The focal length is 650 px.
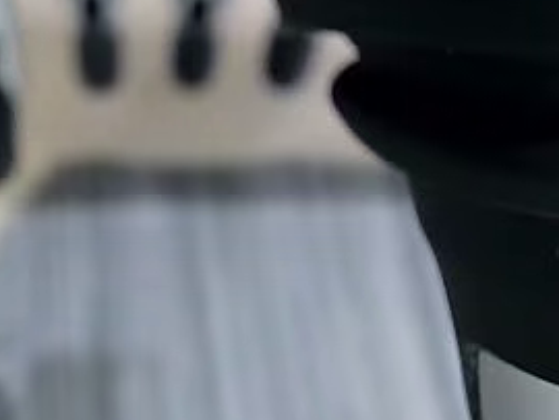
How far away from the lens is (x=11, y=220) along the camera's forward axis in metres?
0.60

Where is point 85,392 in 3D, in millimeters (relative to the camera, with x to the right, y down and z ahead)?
(-172, 163, 560)

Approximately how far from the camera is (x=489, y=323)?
105 millimetres

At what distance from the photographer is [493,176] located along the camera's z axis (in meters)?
0.08

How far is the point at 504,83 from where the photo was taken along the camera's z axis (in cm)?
8.1

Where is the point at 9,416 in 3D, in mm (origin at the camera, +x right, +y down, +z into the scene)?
(-230, 178, 529)

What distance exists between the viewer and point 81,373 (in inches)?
22.23

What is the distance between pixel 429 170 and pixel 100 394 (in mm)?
535

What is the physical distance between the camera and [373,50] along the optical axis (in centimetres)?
9.2

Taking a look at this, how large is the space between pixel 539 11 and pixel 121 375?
562mm

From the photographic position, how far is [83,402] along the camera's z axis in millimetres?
556

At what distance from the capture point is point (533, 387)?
0.345 feet

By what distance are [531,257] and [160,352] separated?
538mm

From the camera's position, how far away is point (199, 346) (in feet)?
2.00

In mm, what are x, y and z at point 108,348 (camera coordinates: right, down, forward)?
(-157, 128, 582)
